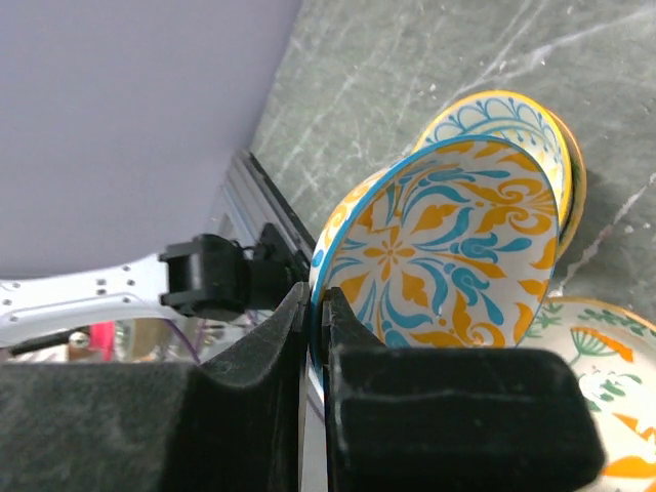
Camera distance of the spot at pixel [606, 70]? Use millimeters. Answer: 250
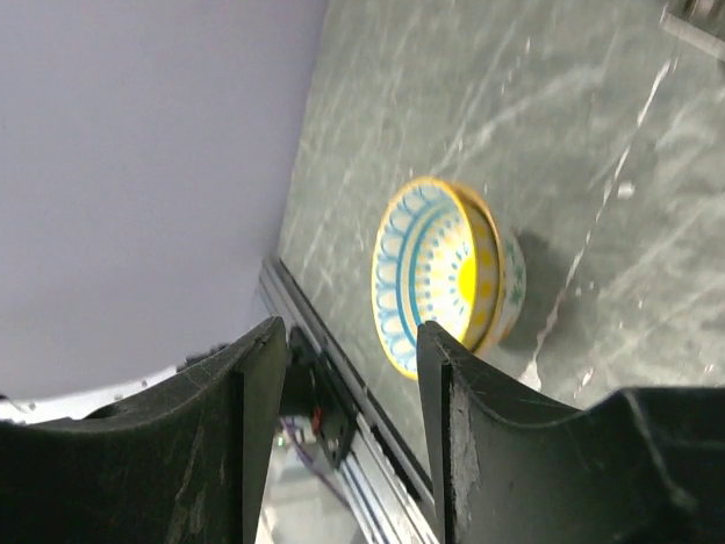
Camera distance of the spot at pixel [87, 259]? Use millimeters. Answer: 656
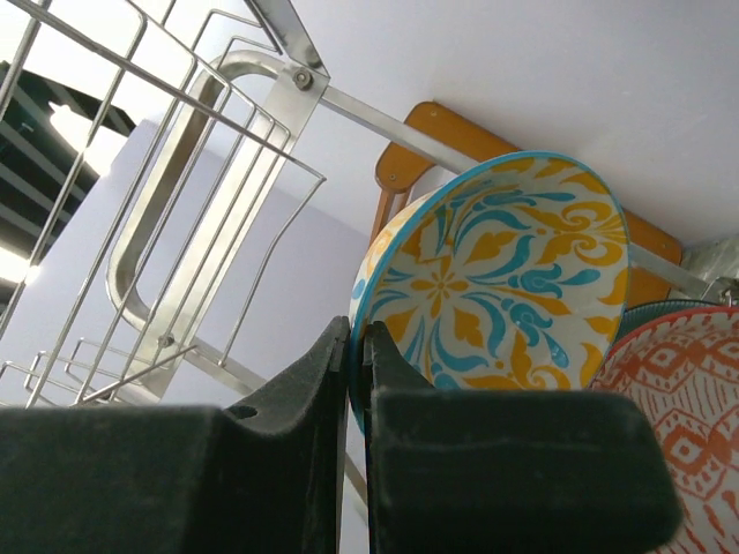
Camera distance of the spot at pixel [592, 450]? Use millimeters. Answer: 32
